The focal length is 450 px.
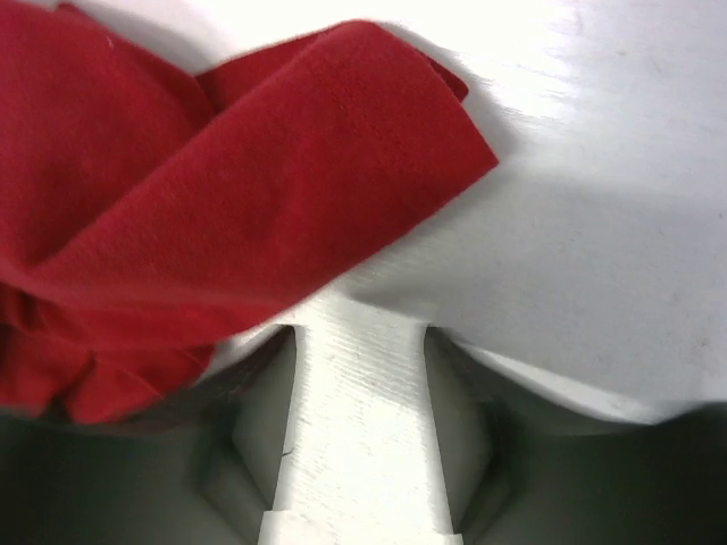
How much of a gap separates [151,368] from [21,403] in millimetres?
82

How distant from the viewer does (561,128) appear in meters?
0.116

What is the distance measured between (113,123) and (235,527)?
0.390 feet

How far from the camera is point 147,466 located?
4.7cm

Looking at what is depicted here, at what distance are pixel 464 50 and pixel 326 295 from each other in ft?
0.312

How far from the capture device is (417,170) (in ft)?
0.387

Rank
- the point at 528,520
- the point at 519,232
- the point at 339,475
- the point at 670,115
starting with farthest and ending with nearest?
the point at 339,475, the point at 519,232, the point at 670,115, the point at 528,520

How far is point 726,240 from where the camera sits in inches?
4.34

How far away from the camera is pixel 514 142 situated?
0.399ft

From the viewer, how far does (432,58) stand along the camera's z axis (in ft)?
0.398

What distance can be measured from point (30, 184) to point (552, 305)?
0.521 ft

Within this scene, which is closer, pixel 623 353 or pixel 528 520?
pixel 528 520

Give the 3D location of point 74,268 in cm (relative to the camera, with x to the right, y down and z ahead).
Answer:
(-7.9, -0.1, 12.2)

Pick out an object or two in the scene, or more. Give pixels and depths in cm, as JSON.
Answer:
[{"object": "shirt", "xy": [228, 193], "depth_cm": 11.9}]

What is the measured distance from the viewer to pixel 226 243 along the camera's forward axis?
0.121m

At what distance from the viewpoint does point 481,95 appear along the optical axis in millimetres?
121

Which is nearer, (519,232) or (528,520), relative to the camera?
(528,520)

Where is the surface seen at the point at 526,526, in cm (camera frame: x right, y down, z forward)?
(2.3, 3.6, 6.3)
